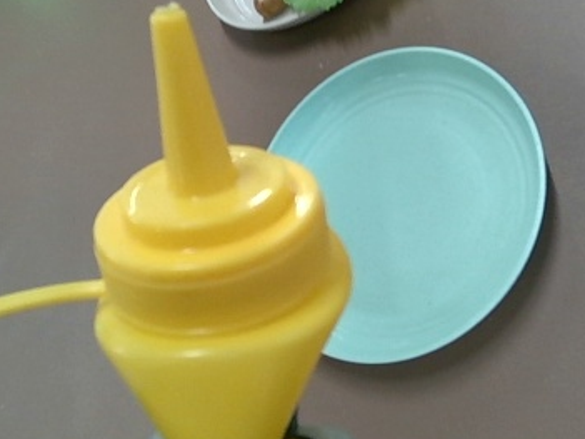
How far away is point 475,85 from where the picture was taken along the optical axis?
38.3cm

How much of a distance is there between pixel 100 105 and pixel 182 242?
57.9cm

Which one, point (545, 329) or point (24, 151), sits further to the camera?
point (24, 151)

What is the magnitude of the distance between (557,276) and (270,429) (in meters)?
0.273

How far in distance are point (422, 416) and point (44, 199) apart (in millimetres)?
440

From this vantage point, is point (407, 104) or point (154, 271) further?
point (407, 104)

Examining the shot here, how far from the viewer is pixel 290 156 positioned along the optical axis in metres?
0.451

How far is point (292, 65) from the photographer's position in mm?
499

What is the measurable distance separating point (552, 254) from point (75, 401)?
379 millimetres

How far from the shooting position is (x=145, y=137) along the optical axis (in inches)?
22.71

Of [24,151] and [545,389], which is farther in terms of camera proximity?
[24,151]

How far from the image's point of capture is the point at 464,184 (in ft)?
1.243

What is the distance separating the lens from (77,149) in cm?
63.2

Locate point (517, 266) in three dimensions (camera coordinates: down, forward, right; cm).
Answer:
(2.4, 33.1, 11.5)

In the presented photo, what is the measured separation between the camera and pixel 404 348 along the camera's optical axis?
1.165 feet

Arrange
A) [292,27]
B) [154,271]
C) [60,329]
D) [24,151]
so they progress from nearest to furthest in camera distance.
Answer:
[154,271] → [292,27] → [60,329] → [24,151]

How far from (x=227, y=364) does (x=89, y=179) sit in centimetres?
54.4

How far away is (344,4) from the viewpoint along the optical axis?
0.487 m

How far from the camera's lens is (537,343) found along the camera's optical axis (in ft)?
1.098

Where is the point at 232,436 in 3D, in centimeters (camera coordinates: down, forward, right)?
(3.3, 10.3, -0.9)

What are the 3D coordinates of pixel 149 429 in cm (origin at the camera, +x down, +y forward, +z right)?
(14.8, 47.1, -10.1)

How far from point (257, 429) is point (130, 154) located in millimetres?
507

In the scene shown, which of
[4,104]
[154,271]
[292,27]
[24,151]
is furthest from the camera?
[4,104]
